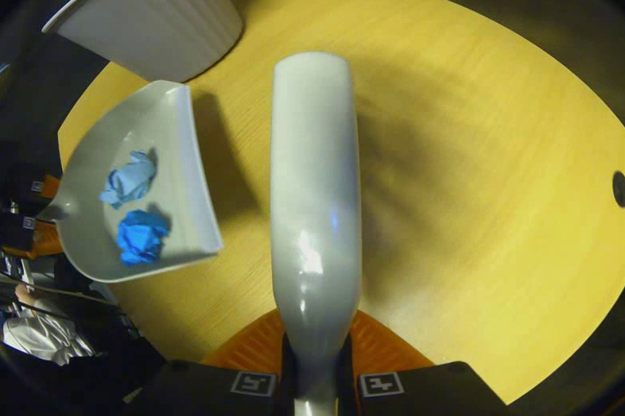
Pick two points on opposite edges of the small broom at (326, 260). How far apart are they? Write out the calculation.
Physical size ~ 3.6 cm
Endpoints: (271, 262), (361, 260)
Apparent size = sqrt((361 - 271)**2 + (262 - 260)**2) = 90 px
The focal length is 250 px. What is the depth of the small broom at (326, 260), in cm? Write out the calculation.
Depth = focal length * physical size / apparent size = 250 * 3.6 / 90 = 10.0 cm
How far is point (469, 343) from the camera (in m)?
0.144
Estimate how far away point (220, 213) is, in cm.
19.1
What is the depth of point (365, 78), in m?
0.170
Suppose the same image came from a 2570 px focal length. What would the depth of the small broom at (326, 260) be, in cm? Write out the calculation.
Depth = focal length * physical size / apparent size = 2570 * 3.6 / 90 = 102.8 cm
